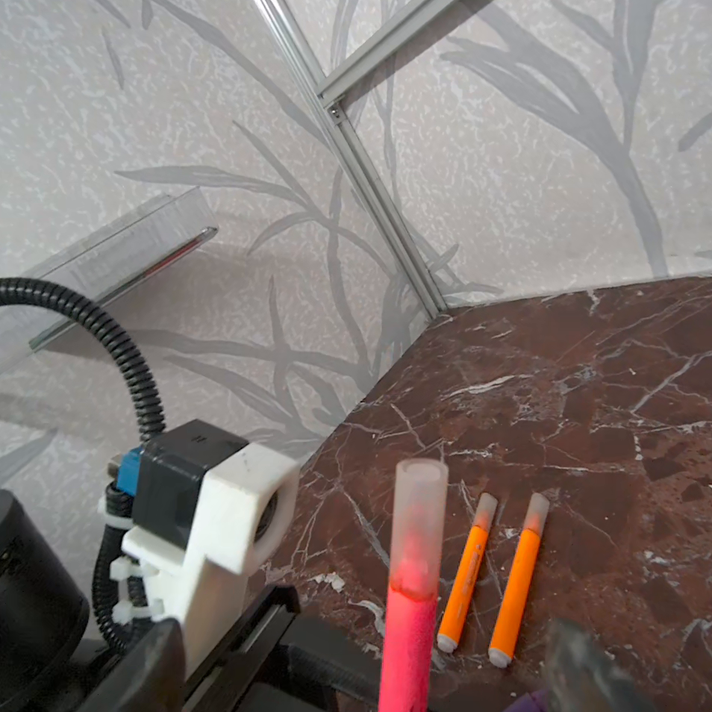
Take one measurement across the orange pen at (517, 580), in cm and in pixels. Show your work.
Actual size: about 13.3 cm
Edge pixels: (497, 666), (538, 494)
Apparent size = sqrt((538 - 497)^2 + (666 - 494)^2) = 177 px
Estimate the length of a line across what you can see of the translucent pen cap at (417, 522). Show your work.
Actual size: about 3.8 cm
Edge pixels: (411, 597), (423, 459)
Apparent size = sqrt((423 - 411)^2 + (597 - 459)^2) = 139 px
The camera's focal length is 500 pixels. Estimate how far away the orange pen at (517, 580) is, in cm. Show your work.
Distance from the camera = focal length * actual size / apparent size = 500 * 13.3 / 177 = 37.6 cm
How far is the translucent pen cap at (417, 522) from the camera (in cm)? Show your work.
Distance from the camera = focal length * actual size / apparent size = 500 * 3.8 / 139 = 13.7 cm
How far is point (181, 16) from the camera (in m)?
0.711
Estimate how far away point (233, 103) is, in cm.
75.1
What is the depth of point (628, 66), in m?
0.525
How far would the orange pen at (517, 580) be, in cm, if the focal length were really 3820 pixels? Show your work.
Distance from the camera = focal length * actual size / apparent size = 3820 * 13.3 / 177 = 287.0 cm
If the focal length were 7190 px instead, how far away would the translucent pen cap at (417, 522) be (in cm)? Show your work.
Distance from the camera = focal length * actual size / apparent size = 7190 * 3.8 / 139 = 196.6 cm
